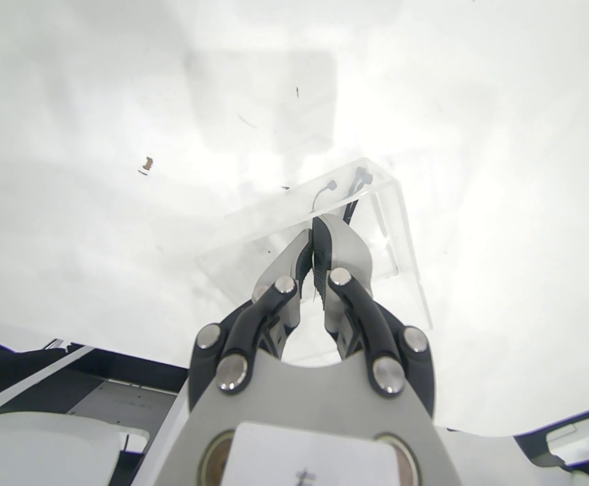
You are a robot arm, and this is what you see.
<question>Need depth of the spot at pixel (128, 370) from the camera.
(1) 45 centimetres (2) 78 centimetres</question>
<answer>(1) 45 centimetres</answer>
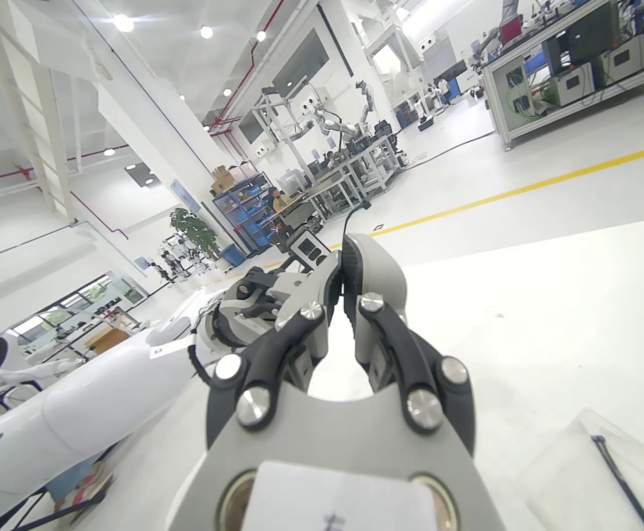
<question>Need depth of the spot at pixel (414, 235) from the camera.
(1) 114 centimetres (2) 219 centimetres</question>
<answer>(2) 219 centimetres</answer>
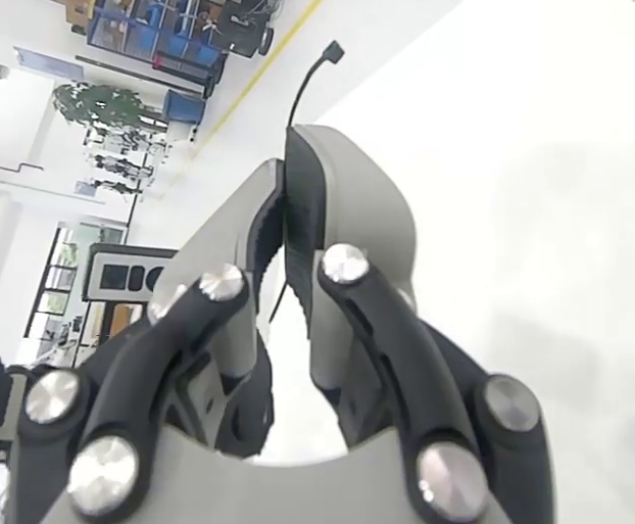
<question>Need depth of the green potted plant seen at (96, 101) from the camera.
(1) 276 centimetres (2) 486 centimetres</question>
<answer>(2) 486 centimetres</answer>
